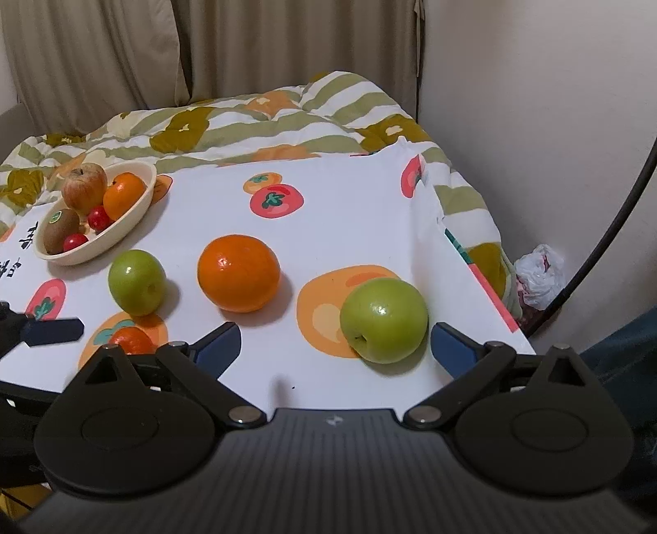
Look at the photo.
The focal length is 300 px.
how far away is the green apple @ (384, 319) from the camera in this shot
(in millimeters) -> That's 168 mm.
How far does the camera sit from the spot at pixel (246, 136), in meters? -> Approximately 0.792 m.
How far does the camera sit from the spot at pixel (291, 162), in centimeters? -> It's roughly 38.5 cm from the lens.
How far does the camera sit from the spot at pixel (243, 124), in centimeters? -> Its depth is about 81.1 cm.
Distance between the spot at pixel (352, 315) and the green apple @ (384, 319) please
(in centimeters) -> I get 2.1 cm.
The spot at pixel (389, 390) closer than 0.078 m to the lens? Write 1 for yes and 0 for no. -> 0
